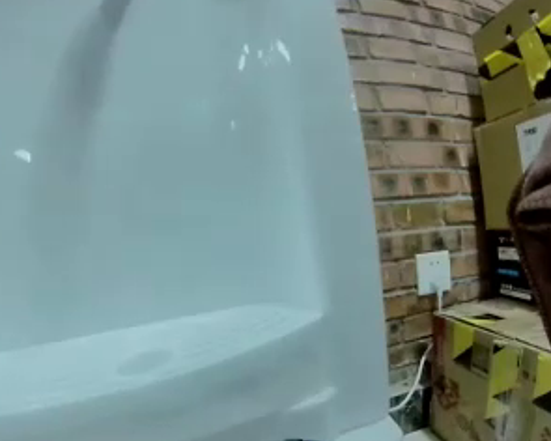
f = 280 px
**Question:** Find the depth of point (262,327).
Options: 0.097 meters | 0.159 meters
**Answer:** 0.097 meters

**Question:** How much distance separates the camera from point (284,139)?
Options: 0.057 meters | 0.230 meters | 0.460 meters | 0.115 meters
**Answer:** 0.115 meters

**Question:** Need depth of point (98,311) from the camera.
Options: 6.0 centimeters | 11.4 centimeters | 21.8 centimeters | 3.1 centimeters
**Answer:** 11.4 centimeters

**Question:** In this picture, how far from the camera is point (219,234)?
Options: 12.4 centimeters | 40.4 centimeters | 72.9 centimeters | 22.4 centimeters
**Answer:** 12.4 centimeters

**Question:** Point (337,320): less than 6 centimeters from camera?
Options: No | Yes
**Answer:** No

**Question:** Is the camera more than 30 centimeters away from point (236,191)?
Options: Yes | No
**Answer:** No

